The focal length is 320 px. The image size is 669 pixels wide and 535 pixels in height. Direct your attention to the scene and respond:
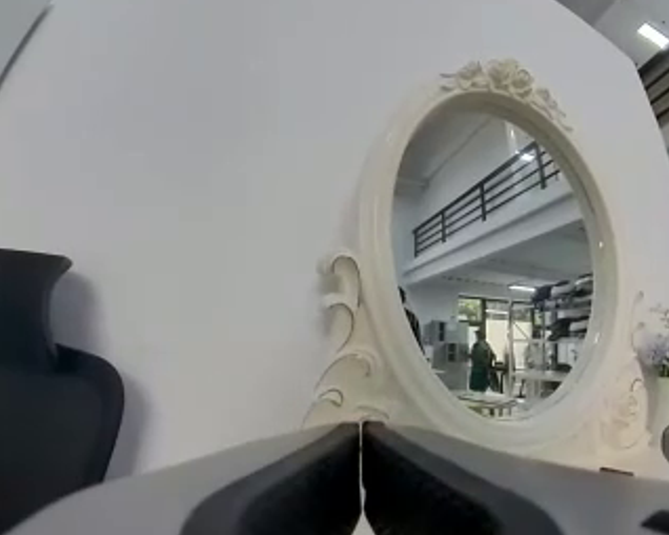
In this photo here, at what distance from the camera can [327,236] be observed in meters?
0.512

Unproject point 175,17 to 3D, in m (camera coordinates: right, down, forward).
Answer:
(-0.370, -0.568, 0.582)

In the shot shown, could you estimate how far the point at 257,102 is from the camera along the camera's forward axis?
0.549 meters

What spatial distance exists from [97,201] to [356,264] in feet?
1.551

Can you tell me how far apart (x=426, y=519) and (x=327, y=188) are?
0.501 m

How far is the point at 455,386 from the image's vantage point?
17.06 inches

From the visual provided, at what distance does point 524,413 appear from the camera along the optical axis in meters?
0.429

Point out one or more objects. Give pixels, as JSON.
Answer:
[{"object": "mirror", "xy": [484, 262]}]

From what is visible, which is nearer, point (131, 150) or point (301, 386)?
point (301, 386)

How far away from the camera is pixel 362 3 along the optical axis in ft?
2.024

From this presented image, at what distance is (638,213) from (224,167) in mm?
893

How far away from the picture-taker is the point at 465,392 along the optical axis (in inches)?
17.12

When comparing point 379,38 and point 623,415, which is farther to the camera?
point 379,38

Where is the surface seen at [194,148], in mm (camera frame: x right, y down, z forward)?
(-249, -210, 524)

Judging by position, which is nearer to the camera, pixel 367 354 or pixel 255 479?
pixel 255 479

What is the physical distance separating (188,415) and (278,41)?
71.6 cm

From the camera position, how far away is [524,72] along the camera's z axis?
510 mm

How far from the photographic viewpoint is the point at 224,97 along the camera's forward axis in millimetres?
547
